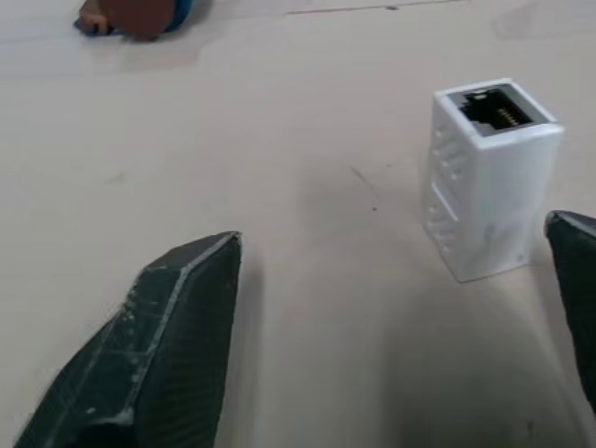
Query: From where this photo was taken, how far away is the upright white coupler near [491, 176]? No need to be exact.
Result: Roughly 0.09 m from the viewpoint.
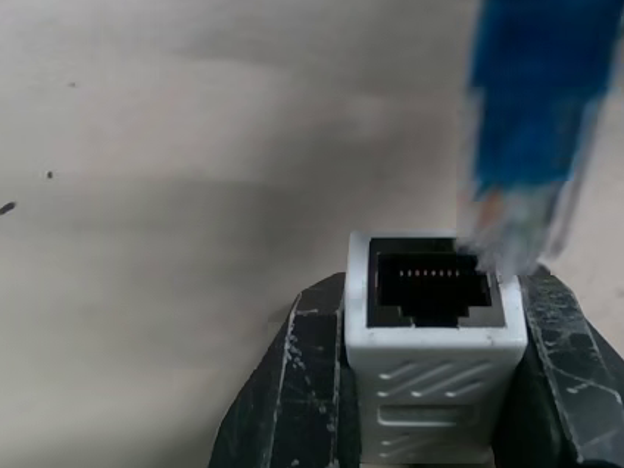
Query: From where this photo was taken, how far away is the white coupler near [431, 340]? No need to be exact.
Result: Roughly 0.07 m from the viewpoint.
